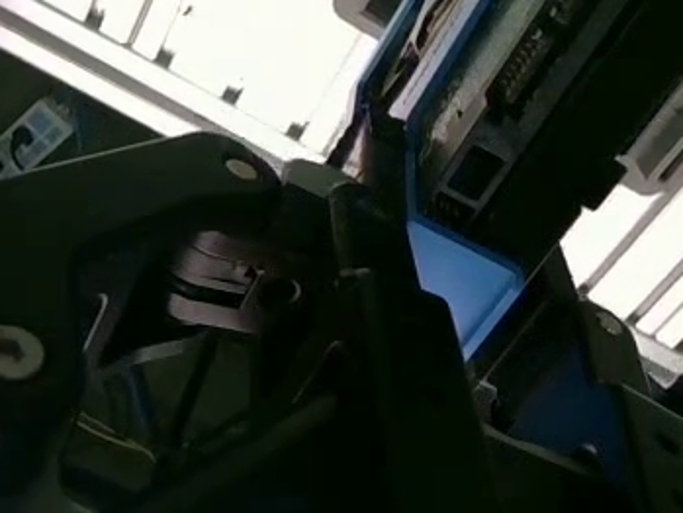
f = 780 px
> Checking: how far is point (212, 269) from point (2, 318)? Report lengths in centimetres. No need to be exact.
4
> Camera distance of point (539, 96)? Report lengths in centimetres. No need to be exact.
12
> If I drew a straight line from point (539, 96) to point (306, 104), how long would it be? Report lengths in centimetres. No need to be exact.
32
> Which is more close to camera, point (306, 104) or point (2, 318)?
point (2, 318)
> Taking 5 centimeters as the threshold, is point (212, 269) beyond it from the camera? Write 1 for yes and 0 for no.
1
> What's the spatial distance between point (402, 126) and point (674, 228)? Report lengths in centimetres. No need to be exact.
34
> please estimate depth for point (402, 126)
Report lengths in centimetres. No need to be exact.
16
